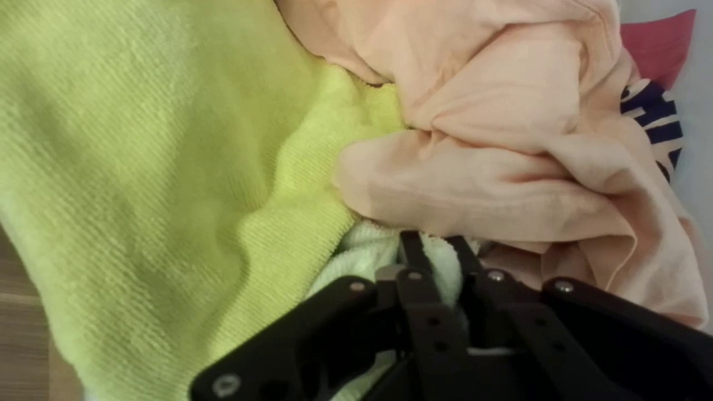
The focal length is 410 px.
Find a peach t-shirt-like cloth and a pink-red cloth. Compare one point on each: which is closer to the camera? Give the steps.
Peach t-shirt-like cloth: at (521, 169), depth ≈ 14.9 cm
Pink-red cloth: at (657, 39), depth ≈ 20.7 cm
Comparison: 14.9 < 20.7
Closer to the camera: peach t-shirt-like cloth
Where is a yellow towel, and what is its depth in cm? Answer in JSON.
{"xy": [179, 121], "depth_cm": 13.4}
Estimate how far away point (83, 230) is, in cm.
11.7
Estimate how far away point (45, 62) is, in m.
0.117
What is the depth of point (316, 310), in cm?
10.9
